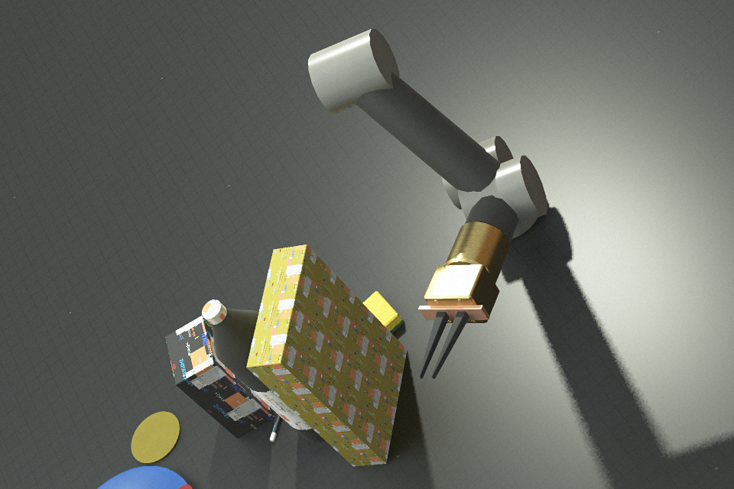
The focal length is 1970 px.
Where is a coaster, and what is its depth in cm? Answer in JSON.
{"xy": [156, 438], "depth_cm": 303.6}
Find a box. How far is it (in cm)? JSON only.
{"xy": [213, 380], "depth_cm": 285.1}
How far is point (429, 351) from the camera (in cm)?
239.9
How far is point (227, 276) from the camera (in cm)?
315.8
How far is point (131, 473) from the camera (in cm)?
299.8
